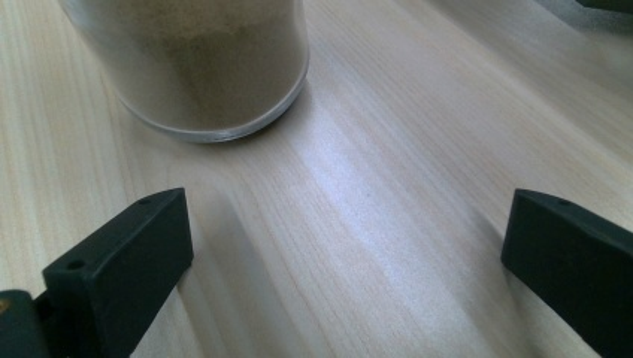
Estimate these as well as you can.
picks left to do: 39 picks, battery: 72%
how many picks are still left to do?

there are 39 picks left to do.

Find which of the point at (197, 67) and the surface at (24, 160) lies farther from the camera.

the surface at (24, 160)

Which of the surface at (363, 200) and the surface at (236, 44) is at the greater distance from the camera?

the surface at (363, 200)

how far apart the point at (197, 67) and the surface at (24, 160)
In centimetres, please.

10.2 cm

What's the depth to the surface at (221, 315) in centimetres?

11.5 cm

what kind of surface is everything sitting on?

it's a light surface with a wood grain pattern.

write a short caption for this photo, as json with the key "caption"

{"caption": "a round container with brownish contents near a dark gripper"}

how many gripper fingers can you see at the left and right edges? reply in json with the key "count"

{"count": 2}

